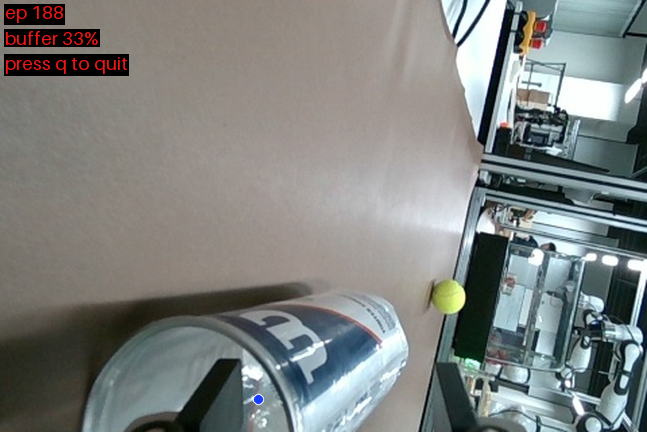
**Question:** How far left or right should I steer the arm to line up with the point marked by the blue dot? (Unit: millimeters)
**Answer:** Left: 34 millimetres.

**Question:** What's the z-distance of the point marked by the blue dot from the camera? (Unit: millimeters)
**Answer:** About 204 millimetres.

